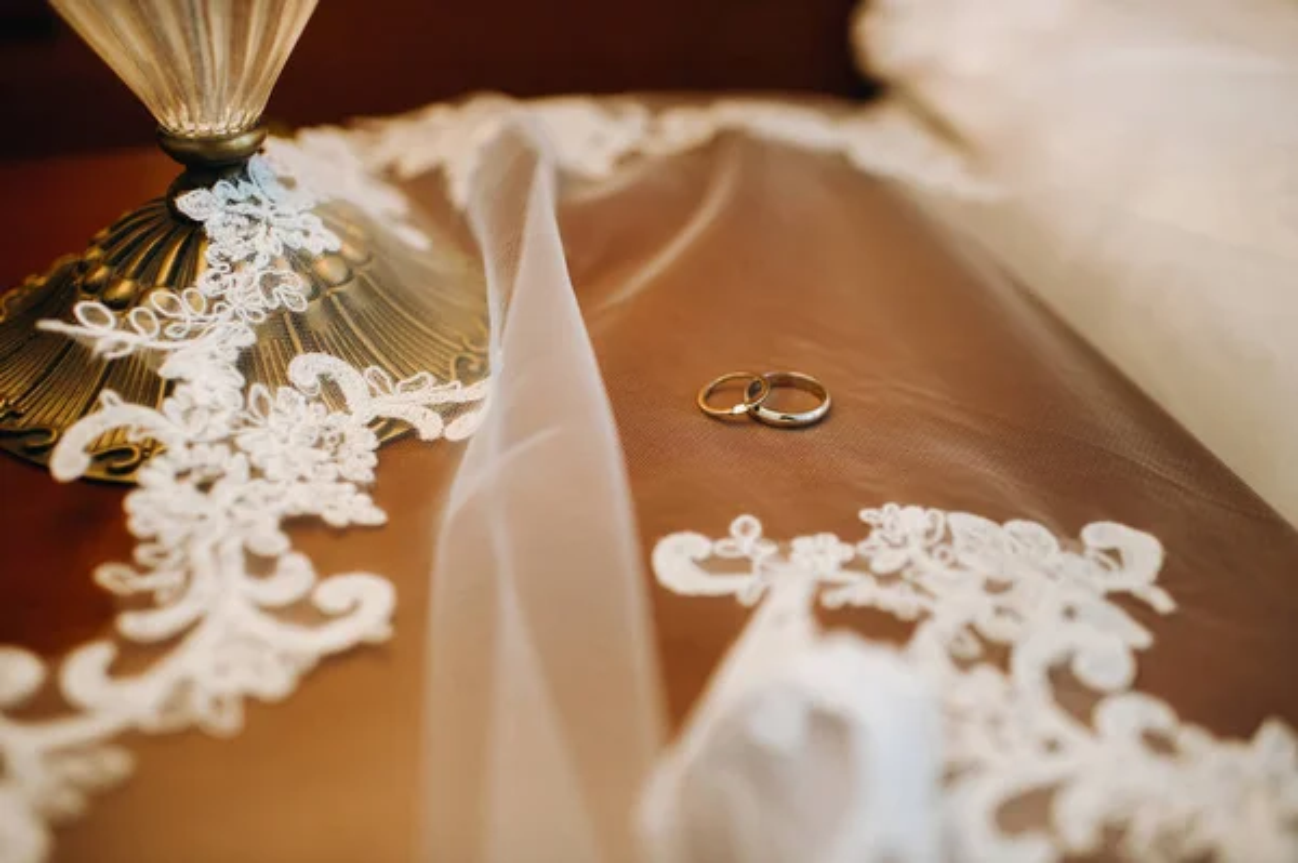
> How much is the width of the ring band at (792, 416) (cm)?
1.9 cm
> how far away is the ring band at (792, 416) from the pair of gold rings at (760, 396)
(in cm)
1.2 cm
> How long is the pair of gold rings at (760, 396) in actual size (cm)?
3.4 cm
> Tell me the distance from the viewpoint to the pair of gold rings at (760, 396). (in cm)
35.7 cm
